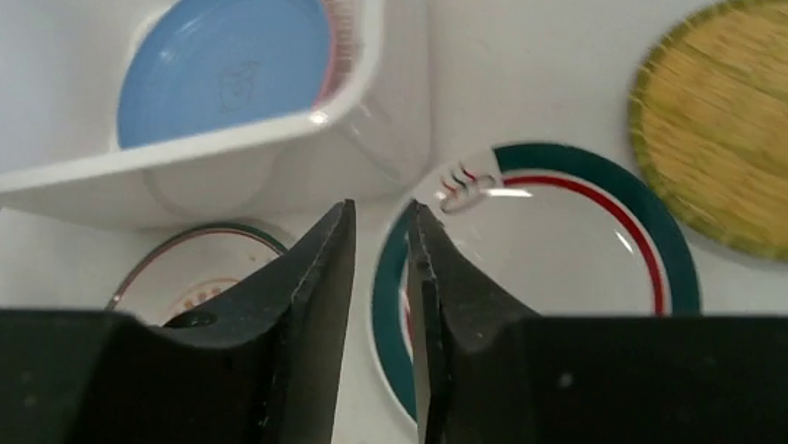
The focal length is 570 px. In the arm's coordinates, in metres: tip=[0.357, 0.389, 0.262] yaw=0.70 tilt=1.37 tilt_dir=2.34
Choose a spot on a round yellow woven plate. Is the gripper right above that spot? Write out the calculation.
Round yellow woven plate: pixel (749, 105)
Going straight down, the gripper lands at: (528, 349)
Offset right in the picture ≈ 0.152 m
Offset up in the picture ≈ 0.136 m
Picture right, in the arm's axes = (cos(yaw), sin(yaw)) = (cos(0.70), sin(0.70)) = (0.765, 0.644)
Picture up, in the arm's axes = (-sin(yaw), cos(yaw)) = (-0.644, 0.765)
Move = offset right · picture right + offset up · picture up = 0.152 · (0.765, 0.644) + 0.136 · (-0.644, 0.765) = (0.029, 0.202) m
New position = tip + move = (0.357, 0.389) + (0.029, 0.202) = (0.386, 0.591) m
Length of the move = √(0.029² + 0.202²) = 0.204 m
Lined up (within 0.02 m)? 0.204 ≥ 0.02, so no
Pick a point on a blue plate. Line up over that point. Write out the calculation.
Blue plate: pixel (240, 54)
Going straight down, the gripper lands at: (528, 349)
Offset right in the picture ≈ -0.202 m
Offset up in the picture ≈ 0.229 m
Picture right, in the arm's axes = (cos(yaw), sin(yaw)) = (cos(0.70), sin(0.70)) = (0.765, 0.644)
Picture up, in the arm's axes = (-sin(yaw), cos(yaw)) = (-0.644, 0.765)
Move = offset right · picture right + offset up · picture up = -0.202 · (0.765, 0.644) + 0.229 · (-0.644, 0.765) = (-0.302, 0.045) m
New position = tip + move = (0.357, 0.389) + (-0.302, 0.045) = (0.055, 0.434) m
Length of the move = √((-0.302)² + 0.045²) = 0.305 m
Lined up before moving (within 0.02 m)? 0.305 ≥ 0.02, so no
